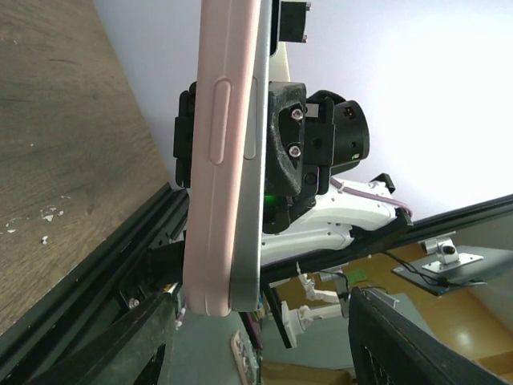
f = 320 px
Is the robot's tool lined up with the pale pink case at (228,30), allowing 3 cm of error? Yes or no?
No
